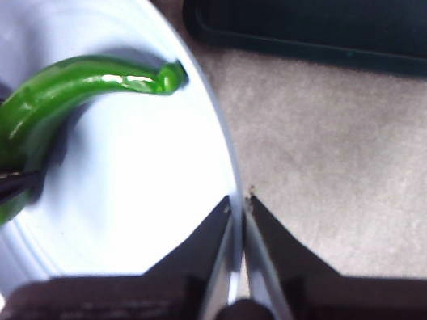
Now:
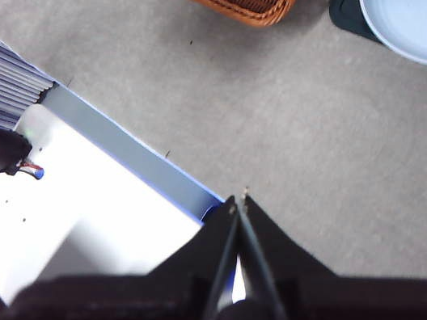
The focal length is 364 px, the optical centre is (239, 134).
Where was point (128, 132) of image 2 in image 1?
hidden
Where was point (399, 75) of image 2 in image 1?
[313, 102]
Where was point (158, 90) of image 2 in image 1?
hidden
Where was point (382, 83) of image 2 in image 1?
[291, 121]
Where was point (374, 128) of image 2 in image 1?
[299, 195]
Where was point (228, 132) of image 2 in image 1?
hidden
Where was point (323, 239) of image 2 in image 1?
out of view
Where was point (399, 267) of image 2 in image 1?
out of view
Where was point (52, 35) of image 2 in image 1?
out of view
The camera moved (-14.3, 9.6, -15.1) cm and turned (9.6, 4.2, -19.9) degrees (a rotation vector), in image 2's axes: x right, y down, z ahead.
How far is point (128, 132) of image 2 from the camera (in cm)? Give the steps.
Match in image 1: hidden, so can't triangulate
Depth by eye ≈ 50.4 cm
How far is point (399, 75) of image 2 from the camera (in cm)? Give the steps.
Match in image 1: (313, 102)
Lens distortion: small
With the camera's turn undone = (313, 102) rotated by (-9.6, -4.2, 19.9) degrees = (282, 184)
Disparity in x = 282 − 399 = -117 px
Pixels from centre = 282 − 239 = 43 px
Depth = (focal length × move right − pixels from centre × move ahead) ÷ disparity = (364 × (-14.3) − 43 × (-15.1)) ÷ (-117) = (-5205.2 − (-649.3)) ÷ (-117) = -4555.9 ÷ (-117) = 38.9 cm
